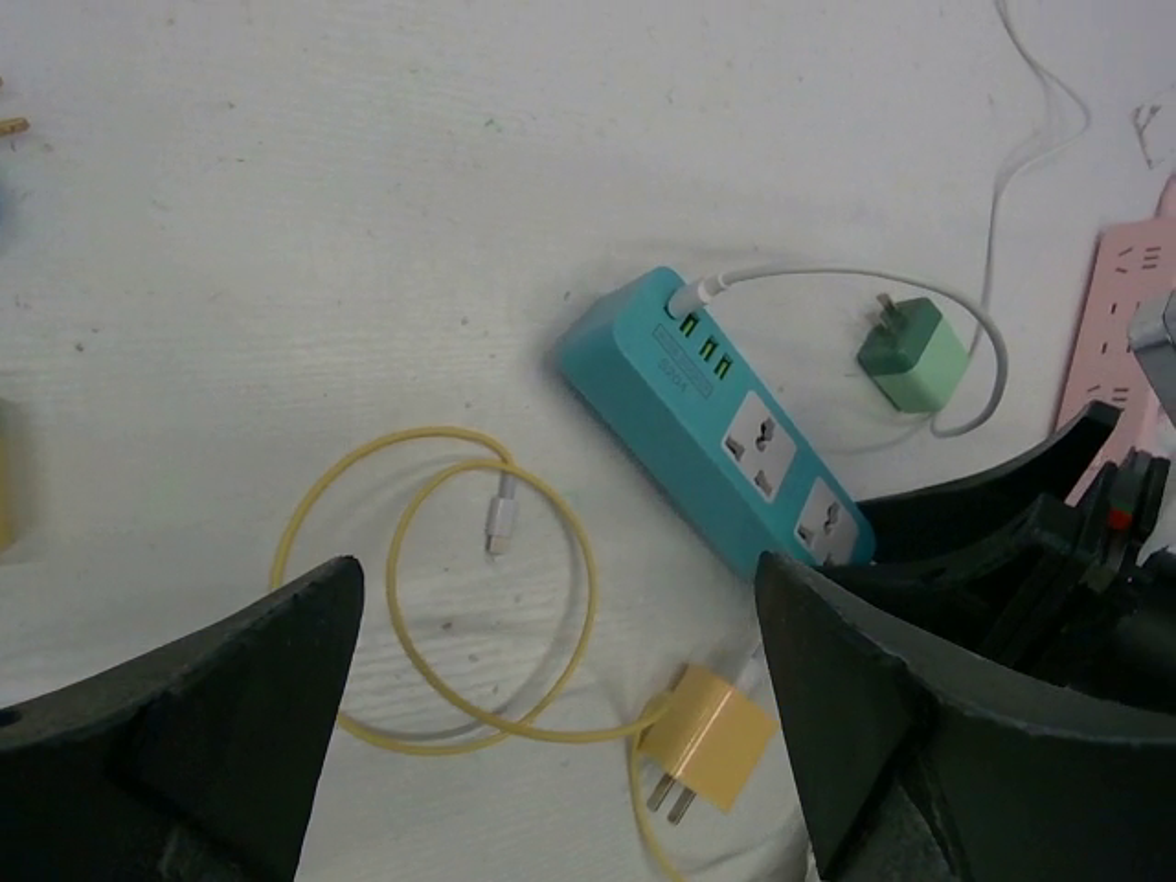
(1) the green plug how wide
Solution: about 4.6 cm
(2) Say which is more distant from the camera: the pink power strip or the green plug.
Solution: the pink power strip
